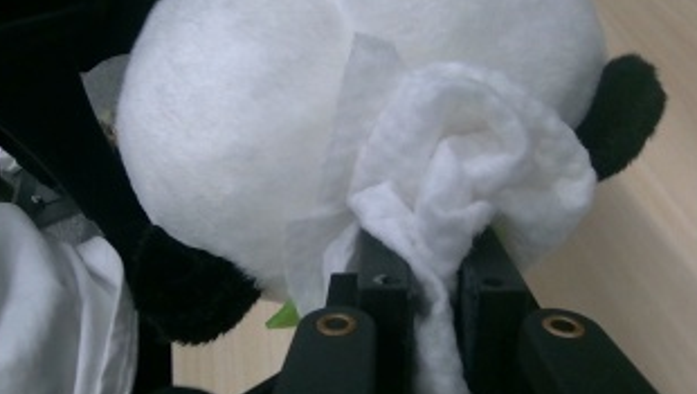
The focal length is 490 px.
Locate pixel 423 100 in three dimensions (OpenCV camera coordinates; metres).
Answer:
(0.014, -0.017, 0.087)

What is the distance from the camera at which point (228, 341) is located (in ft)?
0.71

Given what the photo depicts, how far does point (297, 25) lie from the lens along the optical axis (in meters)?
0.11

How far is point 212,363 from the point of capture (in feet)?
0.70

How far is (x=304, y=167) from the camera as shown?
96mm

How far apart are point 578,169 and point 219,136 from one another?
0.257 feet

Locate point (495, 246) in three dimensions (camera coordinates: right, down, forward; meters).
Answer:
(0.028, 0.009, 0.090)

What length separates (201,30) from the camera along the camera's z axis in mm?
115

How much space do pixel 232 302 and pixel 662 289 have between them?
159 millimetres

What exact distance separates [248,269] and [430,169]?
0.175ft

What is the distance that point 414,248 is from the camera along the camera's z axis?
0.09m

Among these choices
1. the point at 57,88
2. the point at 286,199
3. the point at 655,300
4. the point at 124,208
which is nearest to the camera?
the point at 286,199

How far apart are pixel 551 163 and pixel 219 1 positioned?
3.22 inches

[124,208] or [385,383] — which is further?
[124,208]

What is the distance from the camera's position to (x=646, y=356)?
167 mm

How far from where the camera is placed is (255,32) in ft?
0.37

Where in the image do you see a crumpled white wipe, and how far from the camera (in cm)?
[457, 181], 8.5 cm

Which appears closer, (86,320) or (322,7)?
(322,7)
